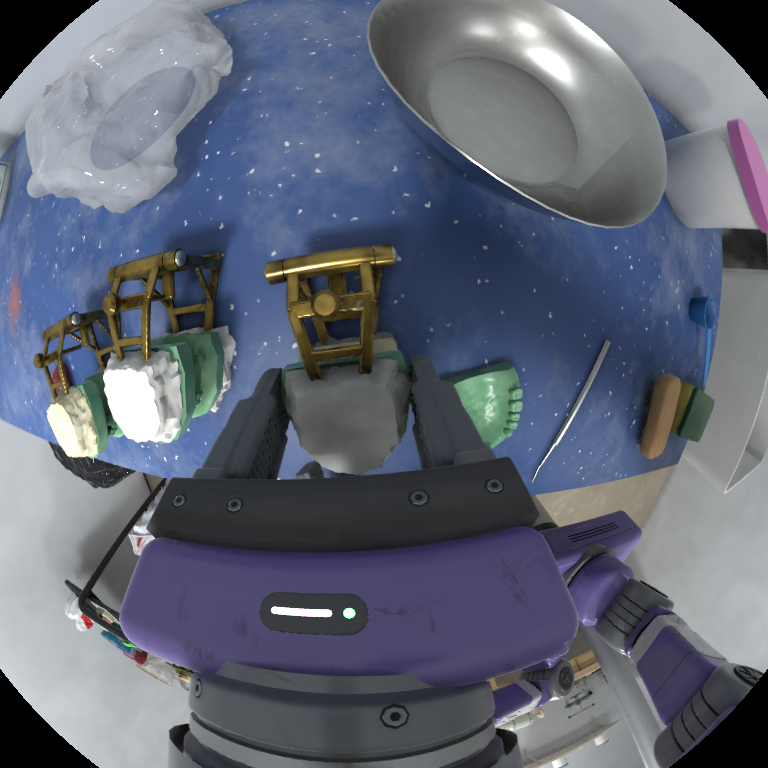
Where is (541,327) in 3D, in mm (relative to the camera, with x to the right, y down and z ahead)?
(121, -43, 196)

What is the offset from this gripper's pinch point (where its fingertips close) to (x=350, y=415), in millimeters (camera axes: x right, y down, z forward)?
(5, 13, -30)

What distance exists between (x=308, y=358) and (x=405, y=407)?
5.1cm

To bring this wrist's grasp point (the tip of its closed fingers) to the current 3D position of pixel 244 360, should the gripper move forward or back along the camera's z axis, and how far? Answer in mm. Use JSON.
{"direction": "forward", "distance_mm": 38}

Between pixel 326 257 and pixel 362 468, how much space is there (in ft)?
0.323

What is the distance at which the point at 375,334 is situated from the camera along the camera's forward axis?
18.8 centimetres

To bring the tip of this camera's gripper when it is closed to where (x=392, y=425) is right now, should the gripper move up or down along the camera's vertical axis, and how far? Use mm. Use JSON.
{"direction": "down", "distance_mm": 18}

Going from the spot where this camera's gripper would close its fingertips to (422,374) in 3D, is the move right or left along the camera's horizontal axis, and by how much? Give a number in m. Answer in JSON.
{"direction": "right", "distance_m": 0.037}

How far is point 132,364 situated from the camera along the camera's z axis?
0.365ft

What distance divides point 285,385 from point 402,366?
0.186 feet

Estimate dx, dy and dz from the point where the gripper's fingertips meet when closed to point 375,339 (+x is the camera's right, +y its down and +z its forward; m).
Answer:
(0.014, -0.028, 0.029)

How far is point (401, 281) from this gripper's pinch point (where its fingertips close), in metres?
0.080

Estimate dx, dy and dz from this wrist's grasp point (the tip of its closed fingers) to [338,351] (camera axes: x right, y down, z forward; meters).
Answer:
(0.000, -0.014, -0.030)

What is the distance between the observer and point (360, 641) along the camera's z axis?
3.3 cm

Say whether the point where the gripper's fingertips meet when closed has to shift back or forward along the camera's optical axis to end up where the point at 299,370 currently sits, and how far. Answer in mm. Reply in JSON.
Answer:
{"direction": "back", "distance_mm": 22}

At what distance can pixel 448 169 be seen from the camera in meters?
0.156

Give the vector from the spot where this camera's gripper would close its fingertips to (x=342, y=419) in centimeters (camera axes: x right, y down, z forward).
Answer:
(0.2, 1.5, -2.9)

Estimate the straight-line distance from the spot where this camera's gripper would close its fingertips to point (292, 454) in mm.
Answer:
100

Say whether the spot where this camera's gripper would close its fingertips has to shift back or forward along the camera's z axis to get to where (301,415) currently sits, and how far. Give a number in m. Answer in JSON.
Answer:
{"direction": "back", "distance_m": 0.031}

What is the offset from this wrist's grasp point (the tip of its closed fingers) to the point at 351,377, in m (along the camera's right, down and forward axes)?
(0.005, -0.003, -0.028)
